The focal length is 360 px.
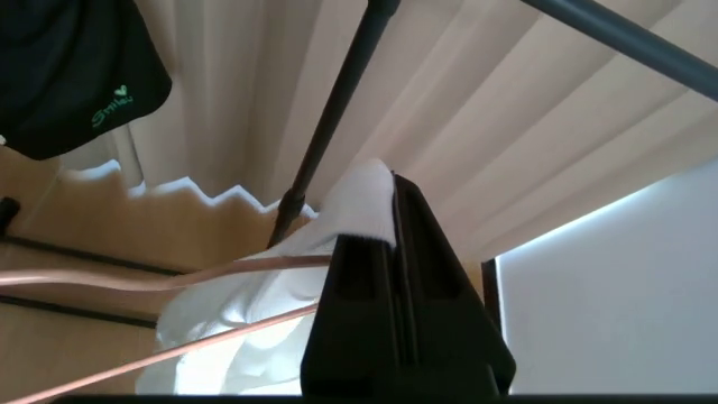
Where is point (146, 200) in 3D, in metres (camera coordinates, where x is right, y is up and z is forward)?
(-0.662, 0.000, 1.132)

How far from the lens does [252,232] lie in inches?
48.01

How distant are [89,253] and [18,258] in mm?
156

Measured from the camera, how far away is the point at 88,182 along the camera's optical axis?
3.570 feet

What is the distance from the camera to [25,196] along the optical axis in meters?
1.009

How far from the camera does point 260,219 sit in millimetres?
1252

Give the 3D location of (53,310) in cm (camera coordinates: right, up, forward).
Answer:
(-82.4, -29.9, 96.9)

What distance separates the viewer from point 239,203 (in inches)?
49.23

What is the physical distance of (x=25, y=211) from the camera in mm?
995

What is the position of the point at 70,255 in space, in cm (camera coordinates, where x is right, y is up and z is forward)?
(-79.8, -15.3, 99.5)

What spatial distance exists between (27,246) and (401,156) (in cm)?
105.8

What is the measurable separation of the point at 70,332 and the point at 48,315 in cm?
7.3

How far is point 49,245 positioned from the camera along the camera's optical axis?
0.985m

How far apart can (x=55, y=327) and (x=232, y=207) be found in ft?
1.868

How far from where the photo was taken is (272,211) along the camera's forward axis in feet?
4.231

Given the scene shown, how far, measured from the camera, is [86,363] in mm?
942
